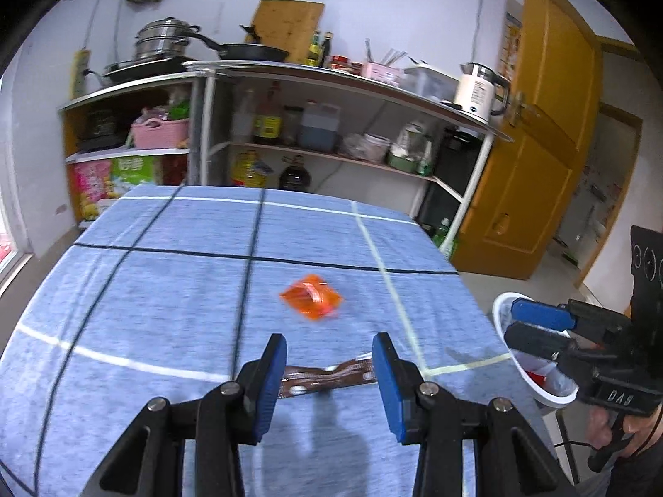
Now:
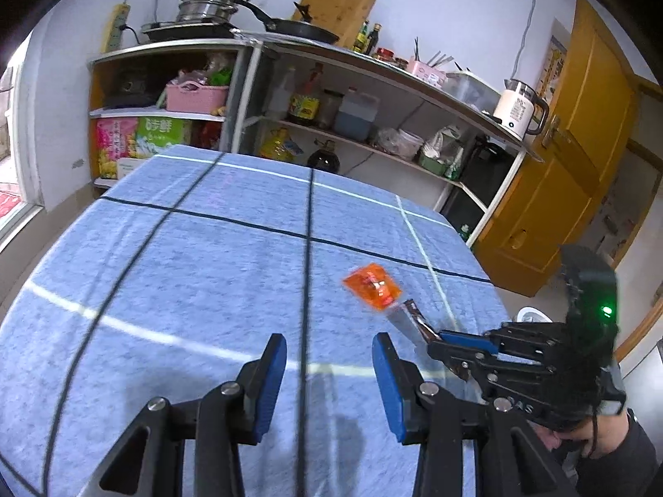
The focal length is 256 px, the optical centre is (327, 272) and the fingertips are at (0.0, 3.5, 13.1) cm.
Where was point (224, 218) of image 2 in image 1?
[174, 250]
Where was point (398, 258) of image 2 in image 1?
[345, 265]
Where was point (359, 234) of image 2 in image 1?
[304, 246]
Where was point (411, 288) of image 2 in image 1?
[355, 293]
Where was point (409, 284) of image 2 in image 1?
[354, 289]
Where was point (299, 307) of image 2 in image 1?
[233, 325]
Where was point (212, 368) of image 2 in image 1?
[154, 383]
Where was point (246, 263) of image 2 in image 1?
[189, 289]
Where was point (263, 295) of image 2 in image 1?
[202, 317]
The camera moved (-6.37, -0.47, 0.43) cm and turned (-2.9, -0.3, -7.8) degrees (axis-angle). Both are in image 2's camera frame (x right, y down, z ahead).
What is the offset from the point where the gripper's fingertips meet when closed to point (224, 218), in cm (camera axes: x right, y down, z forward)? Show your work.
In image 1: (174, 250)
Lens distortion: too large to triangulate
Depth by eye ≈ 26.2 cm
Right of the camera ≈ -11.4 cm
Down from the camera ≈ -6.0 cm
From the fingertips = (right, down, depth) - fingertips = (-11.4, -6.0, 26.2) - (0.0, 3.5, 13.1) = (-11.4, -9.5, 13.1) cm
Between the fingers? no
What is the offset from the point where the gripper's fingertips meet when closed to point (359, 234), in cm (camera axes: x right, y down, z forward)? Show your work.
In image 1: (304, 246)
Lens distortion: small
Corrected for the turn = (304, 246) rotated by (2.9, 0.3, 7.8) degrees = (310, 230)
Disparity in x = 310 - 359 = -49 px
Pixels from centre = 310 - 327 = -17 px
Depth = (focal length · move right - pixels from centre · move ahead) / disparity = (256 · (-6.37) - (-17) · 0.43) / (-49) = (-1630.72 - (-7.31)) / (-49) = -1623.41 / (-49) = 33.1 cm
Right of the camera ≈ 4.2 cm
Down from the camera ≈ -5.1 cm
From the fingertips = (right, down, depth) - fingertips = (4.2, -5.1, 33.1) - (0.0, 3.5, 13.1) = (4.2, -8.6, 20.0) cm
Between the fingers? no
